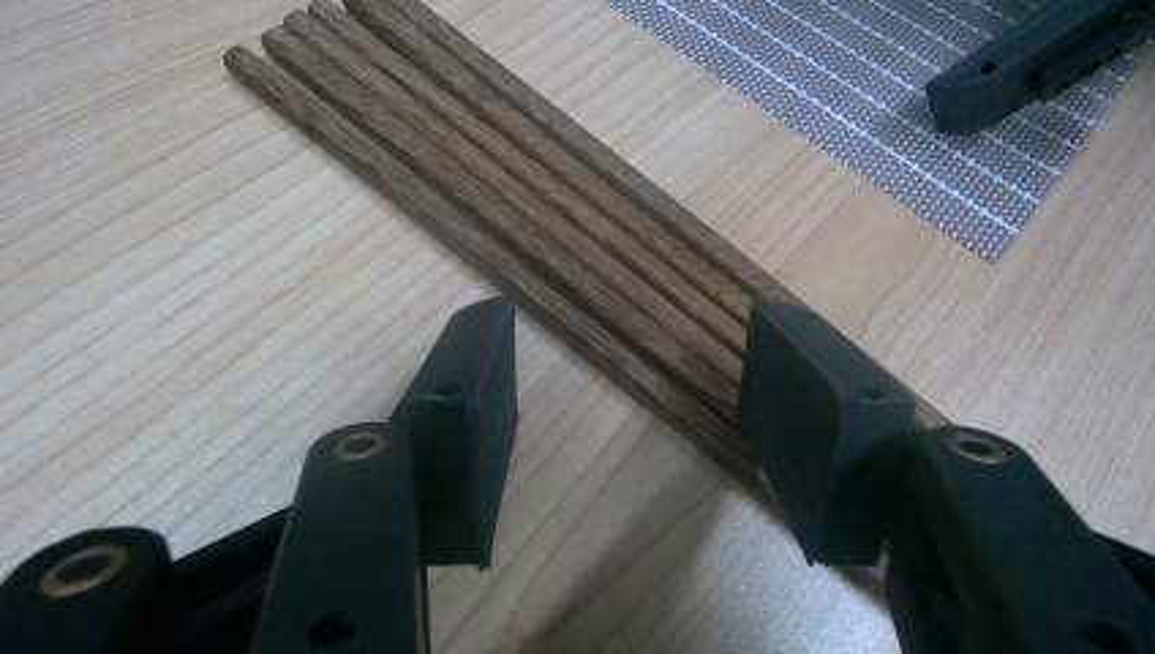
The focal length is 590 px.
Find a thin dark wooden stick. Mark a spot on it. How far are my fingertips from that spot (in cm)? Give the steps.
Where the fingertips would meet: pixel (628, 366), depth: about 11.4 cm
Thin dark wooden stick: pixel (448, 159), depth: about 13.3 cm
Ahead = object depth - fingertip depth = 13.3 - 11.4 = 1.9 cm
Right of the fingertips: about -3.9 cm
Down from the fingertips: about -4.5 cm
Straight-line distance = sqrt(ahead^2 + right^2 + down^2) = sqrt(1.9^2 + (-3.9)^2 + (-4.5)^2) = 6.3 cm
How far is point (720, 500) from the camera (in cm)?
10.8
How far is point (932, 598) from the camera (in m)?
0.06
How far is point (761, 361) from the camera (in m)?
0.09
